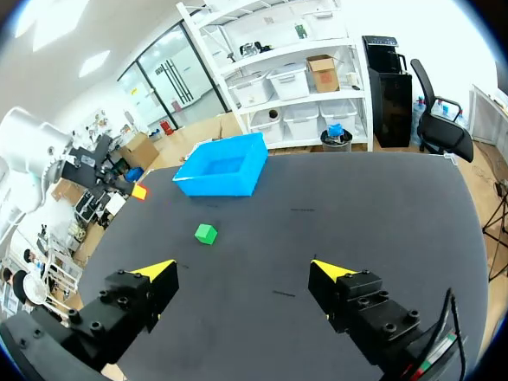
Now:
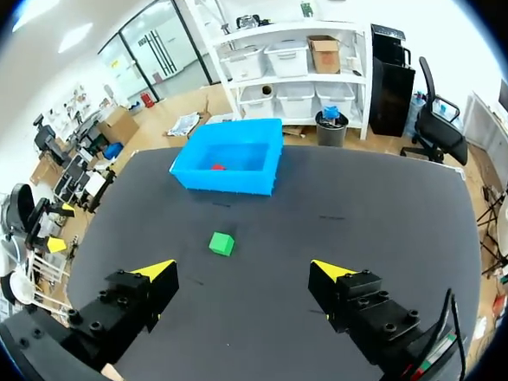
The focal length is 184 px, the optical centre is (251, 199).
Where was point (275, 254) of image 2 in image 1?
[249, 240]
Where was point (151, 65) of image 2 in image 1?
[169, 93]
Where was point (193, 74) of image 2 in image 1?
[209, 102]
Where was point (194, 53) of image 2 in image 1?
[208, 81]
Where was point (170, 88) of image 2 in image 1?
[188, 116]
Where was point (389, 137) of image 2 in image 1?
[396, 148]
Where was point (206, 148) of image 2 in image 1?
[207, 163]
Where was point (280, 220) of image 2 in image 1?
[257, 214]
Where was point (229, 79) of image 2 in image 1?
[238, 105]
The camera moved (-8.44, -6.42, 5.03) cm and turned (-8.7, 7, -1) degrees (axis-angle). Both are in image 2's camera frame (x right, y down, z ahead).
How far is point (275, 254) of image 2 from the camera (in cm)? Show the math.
Same point in image 1: (249, 240)
Lens distortion: small
Corrected for the turn = (249, 240) rotated by (8.7, -7, 1) degrees = (226, 211)
Shift in x = 226 - 275 = -49 px
Pixels from centre = 226 - 251 = -25 px
Depth = (focal length * move right - pixels from centre * move ahead) / shift = (184 * (-8.44) - (-25) * 5.03) / (-49) = (-1552.96 - (-125.75)) / (-49) = -1427.21 / (-49) = 29.1 cm
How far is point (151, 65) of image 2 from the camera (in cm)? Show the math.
Same point in image 1: (169, 93)
Lens distortion: too large to triangulate
Estimated depth ≈ 263.3 cm
